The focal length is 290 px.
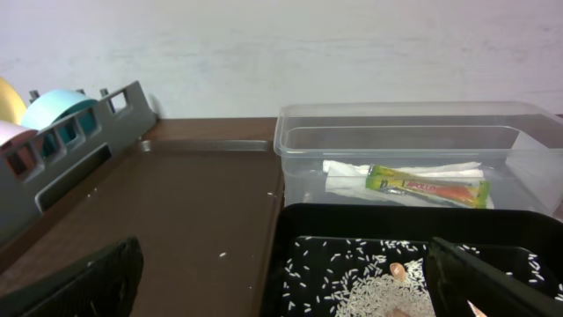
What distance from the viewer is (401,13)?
1.637 feet

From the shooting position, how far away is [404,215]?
0.966 feet

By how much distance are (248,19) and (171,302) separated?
0.476 metres

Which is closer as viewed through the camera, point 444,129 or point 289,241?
point 289,241

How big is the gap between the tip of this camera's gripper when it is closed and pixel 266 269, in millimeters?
181

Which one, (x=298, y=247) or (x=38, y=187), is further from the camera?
(x=38, y=187)

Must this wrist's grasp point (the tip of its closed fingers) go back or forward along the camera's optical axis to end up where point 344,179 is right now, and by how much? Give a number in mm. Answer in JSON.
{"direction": "forward", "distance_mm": 198}

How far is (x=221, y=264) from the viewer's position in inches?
11.47

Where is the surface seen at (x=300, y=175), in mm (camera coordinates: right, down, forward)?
(22, 19, 293)

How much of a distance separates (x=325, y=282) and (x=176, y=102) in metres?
0.510

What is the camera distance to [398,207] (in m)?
0.294

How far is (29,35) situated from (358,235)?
0.747m

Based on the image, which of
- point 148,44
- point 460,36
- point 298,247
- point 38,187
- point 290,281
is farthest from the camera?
point 148,44

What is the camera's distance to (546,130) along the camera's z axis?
1.068 feet

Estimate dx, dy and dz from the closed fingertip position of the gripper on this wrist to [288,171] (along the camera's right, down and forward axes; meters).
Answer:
(0.011, -0.021, 0.200)

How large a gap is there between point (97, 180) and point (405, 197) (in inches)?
17.14

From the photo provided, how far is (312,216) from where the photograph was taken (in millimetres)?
308

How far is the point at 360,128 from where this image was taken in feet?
1.320

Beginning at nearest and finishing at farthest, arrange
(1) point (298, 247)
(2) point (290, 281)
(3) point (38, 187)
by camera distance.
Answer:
1. (2) point (290, 281)
2. (1) point (298, 247)
3. (3) point (38, 187)

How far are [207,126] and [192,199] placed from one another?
25.0 cm

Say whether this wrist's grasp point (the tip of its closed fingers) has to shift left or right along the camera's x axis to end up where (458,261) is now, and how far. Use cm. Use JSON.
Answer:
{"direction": "right", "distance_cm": 4.9}

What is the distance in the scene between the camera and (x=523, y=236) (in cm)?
28.5

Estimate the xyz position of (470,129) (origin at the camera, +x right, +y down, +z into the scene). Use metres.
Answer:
(0.264, -0.039, 0.391)

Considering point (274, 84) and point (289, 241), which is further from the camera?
point (274, 84)

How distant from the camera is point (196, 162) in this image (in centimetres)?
47.2

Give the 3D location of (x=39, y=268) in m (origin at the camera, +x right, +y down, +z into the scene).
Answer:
(-0.256, 0.118, 0.302)

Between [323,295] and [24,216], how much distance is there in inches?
14.44
